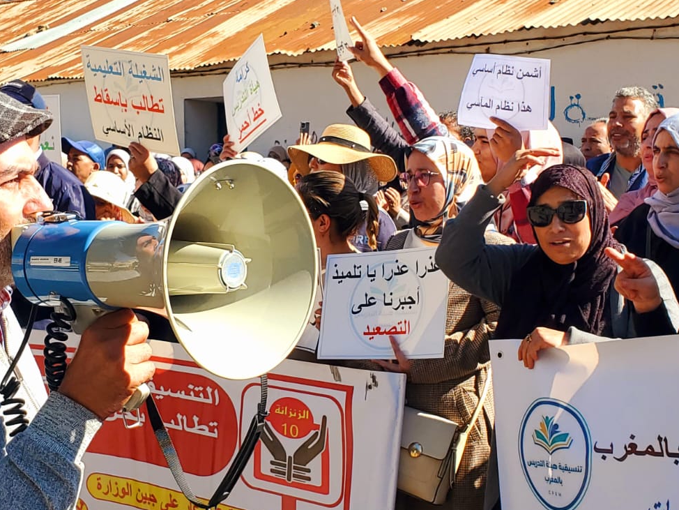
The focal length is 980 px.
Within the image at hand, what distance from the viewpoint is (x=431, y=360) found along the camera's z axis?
3303mm

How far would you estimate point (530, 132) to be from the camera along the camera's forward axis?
4780 mm

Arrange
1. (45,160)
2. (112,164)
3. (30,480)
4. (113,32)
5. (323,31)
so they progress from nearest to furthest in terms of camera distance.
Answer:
1. (30,480)
2. (45,160)
3. (112,164)
4. (323,31)
5. (113,32)

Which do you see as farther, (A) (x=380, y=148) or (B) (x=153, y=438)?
(A) (x=380, y=148)

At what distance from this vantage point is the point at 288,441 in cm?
347

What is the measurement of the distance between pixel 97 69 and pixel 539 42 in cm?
527

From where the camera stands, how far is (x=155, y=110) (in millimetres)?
5632

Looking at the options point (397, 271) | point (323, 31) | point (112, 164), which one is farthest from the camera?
point (323, 31)

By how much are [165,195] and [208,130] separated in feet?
30.4

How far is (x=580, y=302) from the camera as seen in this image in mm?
3061

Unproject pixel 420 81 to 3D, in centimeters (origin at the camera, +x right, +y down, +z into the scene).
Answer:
(90, -193, 1096)

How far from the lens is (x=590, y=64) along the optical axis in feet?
31.4

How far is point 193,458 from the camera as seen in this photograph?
150 inches

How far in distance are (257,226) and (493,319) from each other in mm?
1950

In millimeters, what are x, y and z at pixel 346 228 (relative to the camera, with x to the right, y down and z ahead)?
(29, -104, 3855)

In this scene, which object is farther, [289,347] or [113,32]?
[113,32]

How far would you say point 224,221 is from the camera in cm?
159

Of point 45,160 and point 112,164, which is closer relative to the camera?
point 45,160

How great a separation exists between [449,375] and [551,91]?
23.0 ft

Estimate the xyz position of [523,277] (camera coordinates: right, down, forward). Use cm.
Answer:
(60, 7, 319)

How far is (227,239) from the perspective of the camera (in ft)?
5.25

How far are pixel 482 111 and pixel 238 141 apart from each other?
1.39m

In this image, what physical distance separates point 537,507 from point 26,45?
16935 mm
